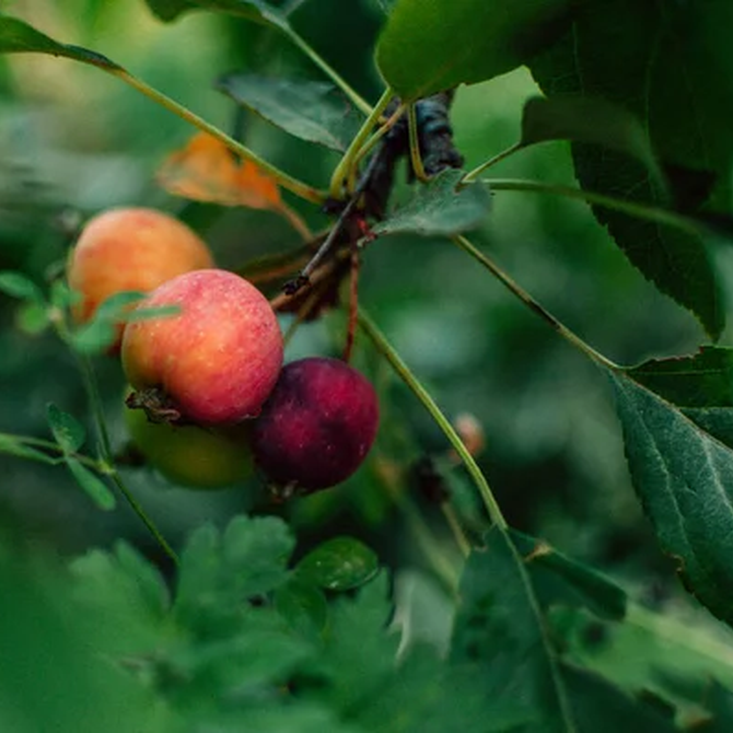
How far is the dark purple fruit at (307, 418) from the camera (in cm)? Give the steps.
Opposite edges: (314, 357), (314, 492)
Real span ≈ 2.4 cm
Apparent span = 492 − 357 = 135 px
Focal length ≈ 1700 px
Depth = focal length × real span / apparent span = 1700 × 2.4 / 135 = 30.2 cm
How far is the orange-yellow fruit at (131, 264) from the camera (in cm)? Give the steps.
Opposite edges: (72, 309), (210, 251)
Real span ≈ 2.8 cm
Apparent span = √((210 − 72)² + (309 − 251)²) = 150 px
Depth = focal length × real span / apparent span = 1700 × 2.8 / 150 = 31.7 cm
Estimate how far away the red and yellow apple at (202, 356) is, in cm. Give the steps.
Opposite edges: (121, 347), (283, 347)
Real span ≈ 2.7 cm
Apparent span = 283 − 121 = 162 px
Depth = focal length × real span / apparent span = 1700 × 2.7 / 162 = 28.3 cm
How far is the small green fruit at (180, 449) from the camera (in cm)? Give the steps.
Opposite edges: (129, 440), (253, 467)
Real span ≈ 2.3 cm
Apparent span = √((253 − 129)² + (467 − 440)²) = 127 px
Depth = focal length × real span / apparent span = 1700 × 2.3 / 127 = 30.8 cm
